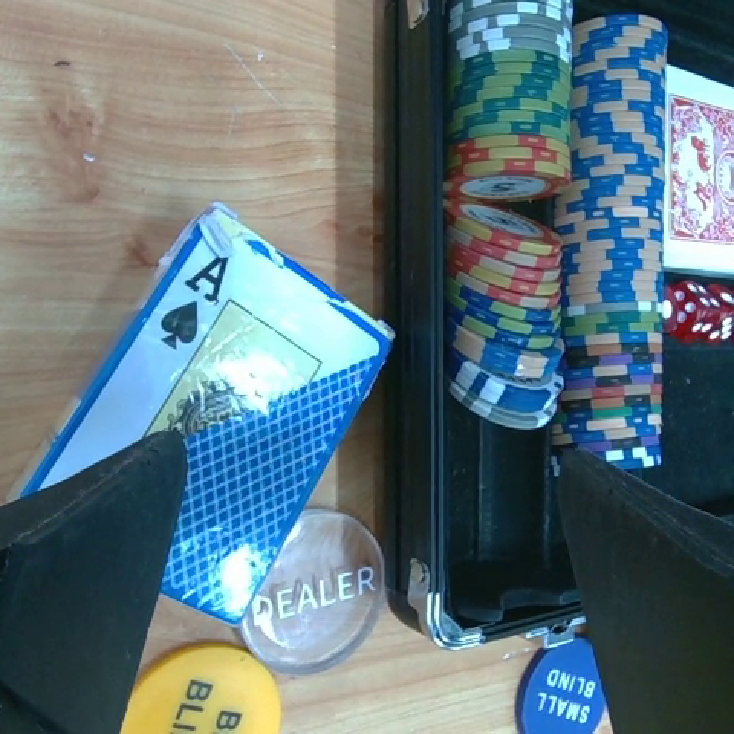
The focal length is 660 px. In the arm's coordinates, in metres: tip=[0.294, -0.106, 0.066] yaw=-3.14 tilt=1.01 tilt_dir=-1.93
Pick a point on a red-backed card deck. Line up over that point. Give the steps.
Red-backed card deck: at (727, 168)
Spot straight below the gripper: (305, 444)
Gap right in the picture ≈ 0.169 m
Gap up in the picture ≈ 0.106 m
Picture right, in the arm's axes = (cos(yaw), sin(yaw)) = (cos(-3.14), sin(-3.14)) = (-1.000, -0.002)
Picture up, in the arm's axes = (-sin(yaw), cos(yaw)) = (0.002, -1.000)
Move = gap right * picture right + gap up * picture up = 0.169 * (-1.000, -0.002) + 0.106 * (0.002, -1.000) = (-0.169, -0.106) m
New position = tip + move = (0.294, -0.106) + (-0.169, -0.106) = (0.125, -0.212) m
Distance to move = sqrt((-0.169)^2 + (-0.106)^2) = 0.199 m
Lined up to begin with (within 0.02 m)? 0.199 >= 0.02, so no
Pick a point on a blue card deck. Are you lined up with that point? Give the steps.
Blue card deck: at (217, 413)
Spot straight below the gripper: (305, 444)
Gap right in the picture ≈ -0.025 m
Gap up in the picture ≈ 0.008 m
Picture right, in the arm's axes = (cos(yaw), sin(yaw)) = (cos(-3.14), sin(-3.14)) = (-1.000, -0.002)
Picture up, in the arm's axes = (-sin(yaw), cos(yaw)) = (0.002, -1.000)
Move = gap right * picture right + gap up * picture up = -0.025 * (-1.000, -0.002) + 0.008 * (0.002, -1.000) = (0.025, -0.008) m
New position = tip + move = (0.294, -0.106) + (0.025, -0.008) = (0.319, -0.114) m
Distance to move = sqrt(0.025^2 + (-0.008)^2) = 0.026 m
Lined up (within 0.02 m)? 0.026 >= 0.02, so no
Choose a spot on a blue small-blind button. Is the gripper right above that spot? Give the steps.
Blue small-blind button: at (561, 696)
Spot straight below the gripper: (305, 444)
Gap right in the picture ≈ 0.122 m
Gap up in the picture ≈ -0.102 m
Picture right, in the arm's axes = (cos(yaw), sin(yaw)) = (cos(-3.14), sin(-3.14)) = (-1.000, -0.002)
Picture up, in the arm's axes = (-sin(yaw), cos(yaw)) = (0.002, -1.000)
Move = gap right * picture right + gap up * picture up = 0.122 * (-1.000, -0.002) + (-0.102) * (0.002, -1.000) = (-0.122, 0.102) m
New position = tip + move = (0.294, -0.106) + (-0.122, 0.102) = (0.172, -0.004) m
Distance to move = sqrt((-0.122)^2 + 0.102^2) = 0.159 m
Lined up (within 0.02 m)? 0.159 >= 0.02, so no
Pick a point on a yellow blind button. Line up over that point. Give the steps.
Yellow blind button: at (202, 696)
Spot straight below the gripper: (305, 444)
Gap right in the picture ≈ -0.021 m
Gap up in the picture ≈ -0.073 m
Picture right, in the arm's axes = (cos(yaw), sin(yaw)) = (cos(-3.14), sin(-3.14)) = (-1.000, -0.002)
Picture up, in the arm's axes = (-sin(yaw), cos(yaw)) = (0.002, -1.000)
Move = gap right * picture right + gap up * picture up = -0.021 * (-1.000, -0.002) + (-0.073) * (0.002, -1.000) = (0.021, 0.073) m
New position = tip + move = (0.294, -0.106) + (0.021, 0.073) = (0.315, -0.033) m
Distance to move = sqrt(0.021^2 + 0.073^2) = 0.076 m
Lined up to begin with (within 0.02 m)? 0.076 >= 0.02, so no
